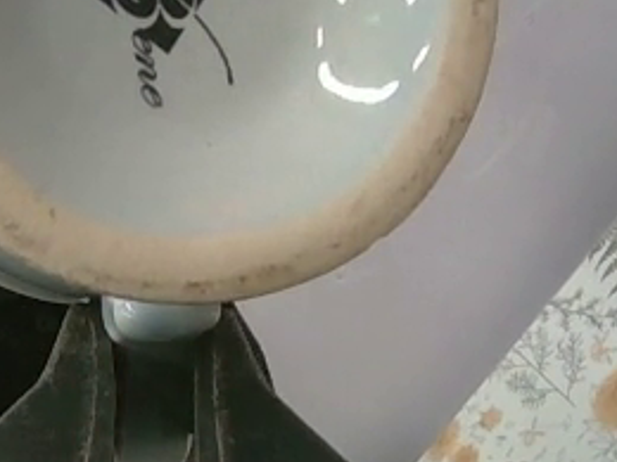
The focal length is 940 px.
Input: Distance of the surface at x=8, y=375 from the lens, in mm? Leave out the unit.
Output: 187
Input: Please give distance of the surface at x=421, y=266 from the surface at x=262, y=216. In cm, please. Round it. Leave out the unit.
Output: 67
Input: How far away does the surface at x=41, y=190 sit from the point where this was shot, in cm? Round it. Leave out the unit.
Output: 9
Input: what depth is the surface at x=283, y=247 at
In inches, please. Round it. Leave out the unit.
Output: 4
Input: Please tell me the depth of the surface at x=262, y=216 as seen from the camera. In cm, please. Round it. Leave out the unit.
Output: 9
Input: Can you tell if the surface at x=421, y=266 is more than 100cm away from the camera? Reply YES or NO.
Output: NO
